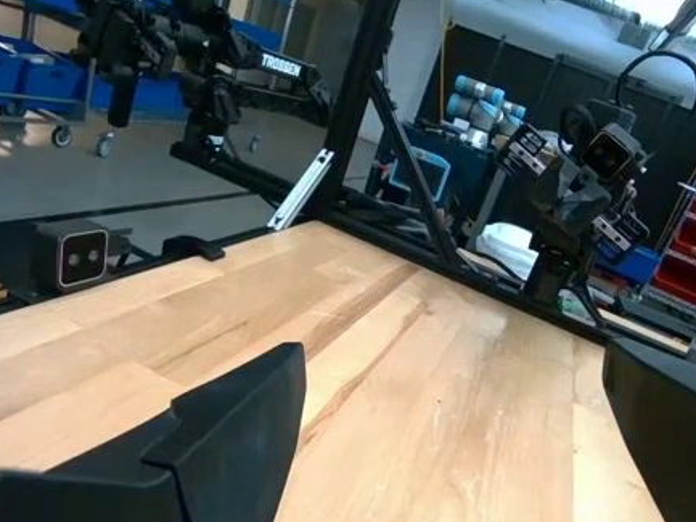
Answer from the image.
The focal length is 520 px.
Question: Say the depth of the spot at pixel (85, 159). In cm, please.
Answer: 354.2 cm.

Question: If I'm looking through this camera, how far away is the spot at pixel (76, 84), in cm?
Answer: 370.0 cm.

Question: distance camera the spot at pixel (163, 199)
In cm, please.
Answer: 331.9 cm.

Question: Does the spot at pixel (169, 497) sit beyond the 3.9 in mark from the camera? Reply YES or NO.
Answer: NO.

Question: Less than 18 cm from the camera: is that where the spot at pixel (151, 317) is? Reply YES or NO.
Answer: NO.

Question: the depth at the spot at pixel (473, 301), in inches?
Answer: 28.0 in.

